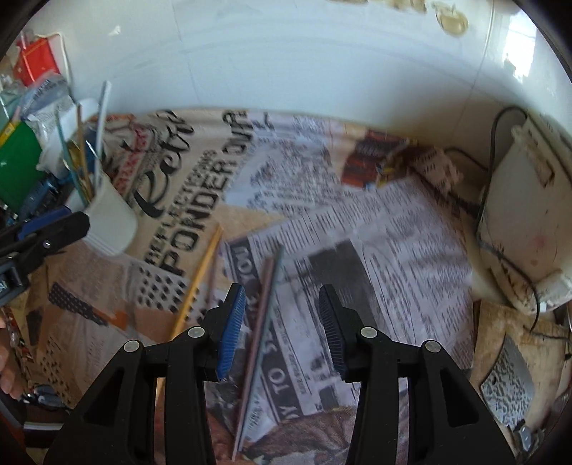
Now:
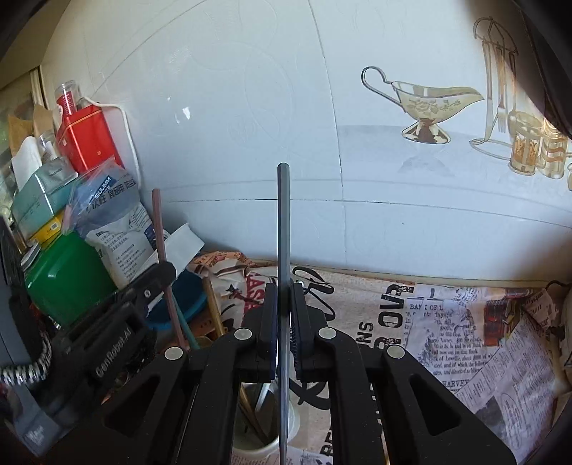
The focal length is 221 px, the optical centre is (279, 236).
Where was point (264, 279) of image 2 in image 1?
[148, 133]
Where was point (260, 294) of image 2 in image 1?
[142, 145]
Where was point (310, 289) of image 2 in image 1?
[177, 133]
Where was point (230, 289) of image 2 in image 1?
[123, 145]
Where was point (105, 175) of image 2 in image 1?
[44, 80]
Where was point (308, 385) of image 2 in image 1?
[150, 199]
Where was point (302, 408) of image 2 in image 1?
[141, 219]
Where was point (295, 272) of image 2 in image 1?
[159, 115]
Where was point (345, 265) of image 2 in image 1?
[198, 106]
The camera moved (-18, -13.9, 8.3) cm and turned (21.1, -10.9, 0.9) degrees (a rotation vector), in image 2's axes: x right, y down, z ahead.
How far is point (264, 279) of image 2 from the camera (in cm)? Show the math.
In image 1: (148, 133)
Lens distortion: too large to triangulate
Depth ≈ 40.3 cm
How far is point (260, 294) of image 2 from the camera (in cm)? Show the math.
In image 1: (142, 145)
Lens distortion: too large to triangulate
Depth ≈ 39.0 cm
